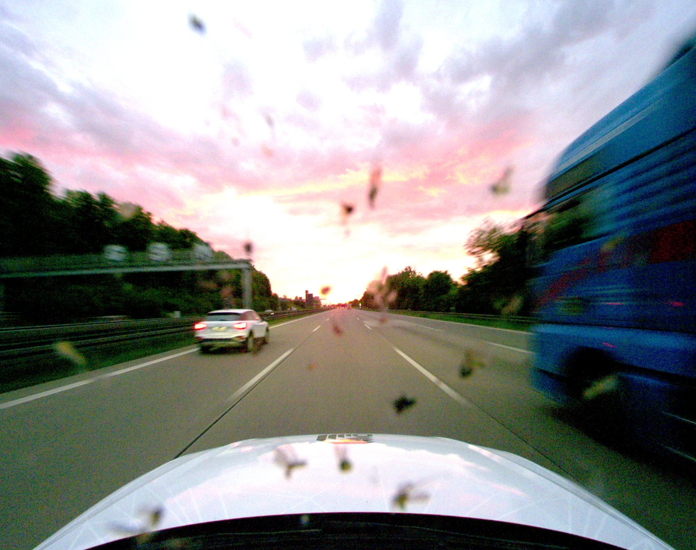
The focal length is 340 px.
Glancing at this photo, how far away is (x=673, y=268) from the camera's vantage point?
2.92 m

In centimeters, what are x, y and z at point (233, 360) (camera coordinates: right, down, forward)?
(-329, 243, 962)

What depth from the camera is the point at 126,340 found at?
427 inches

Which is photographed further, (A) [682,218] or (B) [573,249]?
(B) [573,249]

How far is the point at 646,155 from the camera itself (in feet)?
10.8

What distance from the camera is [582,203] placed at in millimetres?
3860

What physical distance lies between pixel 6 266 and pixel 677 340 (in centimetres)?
4450

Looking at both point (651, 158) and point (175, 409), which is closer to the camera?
point (651, 158)

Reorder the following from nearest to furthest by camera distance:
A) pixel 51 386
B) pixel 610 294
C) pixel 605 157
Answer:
1. pixel 610 294
2. pixel 605 157
3. pixel 51 386

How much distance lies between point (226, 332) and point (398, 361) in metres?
4.77

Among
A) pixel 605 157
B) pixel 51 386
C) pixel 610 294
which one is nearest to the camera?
pixel 610 294

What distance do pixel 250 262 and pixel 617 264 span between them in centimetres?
2922

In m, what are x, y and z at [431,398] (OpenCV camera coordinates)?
(1.33, 1.97, 5.39)

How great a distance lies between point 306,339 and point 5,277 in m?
33.0

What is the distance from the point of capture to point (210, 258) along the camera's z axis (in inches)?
1236

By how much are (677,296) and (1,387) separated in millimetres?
10240

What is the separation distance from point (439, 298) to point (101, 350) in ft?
153

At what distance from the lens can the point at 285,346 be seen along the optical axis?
12756 mm

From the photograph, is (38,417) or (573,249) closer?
(573,249)

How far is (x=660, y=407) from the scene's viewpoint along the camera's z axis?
3.03m

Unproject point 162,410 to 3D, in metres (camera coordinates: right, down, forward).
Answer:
(-2.72, 1.97, 4.82)

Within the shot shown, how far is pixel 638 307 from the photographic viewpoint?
3227 millimetres

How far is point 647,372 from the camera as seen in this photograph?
11.1ft
